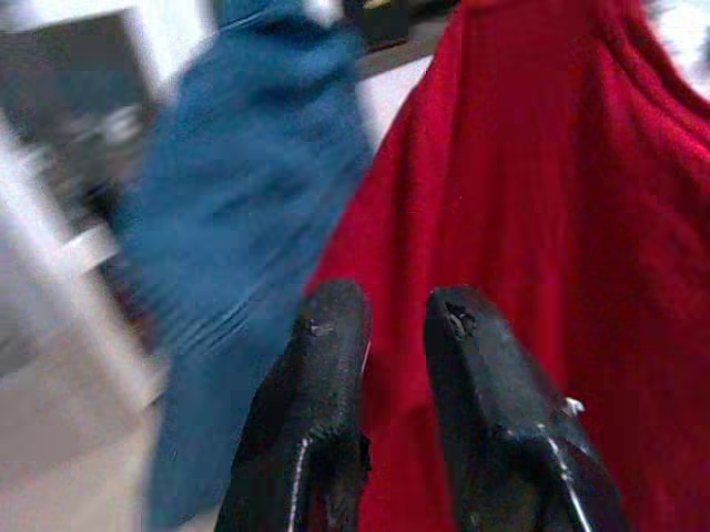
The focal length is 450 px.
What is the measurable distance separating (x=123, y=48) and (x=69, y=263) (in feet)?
1.288

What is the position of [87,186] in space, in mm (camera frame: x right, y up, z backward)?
(-501, 144, -829)

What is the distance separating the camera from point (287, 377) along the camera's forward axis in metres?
0.067

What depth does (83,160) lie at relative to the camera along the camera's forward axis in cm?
82.2

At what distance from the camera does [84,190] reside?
827 millimetres

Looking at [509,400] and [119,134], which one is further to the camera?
[119,134]

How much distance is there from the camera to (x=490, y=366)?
0.221 ft

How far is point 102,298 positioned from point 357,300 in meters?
0.924

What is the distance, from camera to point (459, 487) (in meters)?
0.068

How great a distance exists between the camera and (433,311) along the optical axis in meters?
0.085

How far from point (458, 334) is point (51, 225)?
0.911m

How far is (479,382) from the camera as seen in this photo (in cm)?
6.6

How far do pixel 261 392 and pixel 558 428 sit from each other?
42 millimetres

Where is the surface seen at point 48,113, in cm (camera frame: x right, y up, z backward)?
(-53.2, 25.9, -77.0)

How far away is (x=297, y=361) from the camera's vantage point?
6.9 cm

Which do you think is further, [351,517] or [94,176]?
[94,176]

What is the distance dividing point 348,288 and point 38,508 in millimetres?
1047

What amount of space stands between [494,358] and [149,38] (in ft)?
2.973

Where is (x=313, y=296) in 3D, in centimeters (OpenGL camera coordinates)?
(-0.9, -0.6, -8.6)

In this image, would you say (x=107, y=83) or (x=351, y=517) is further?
(x=107, y=83)

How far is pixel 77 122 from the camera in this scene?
0.805m
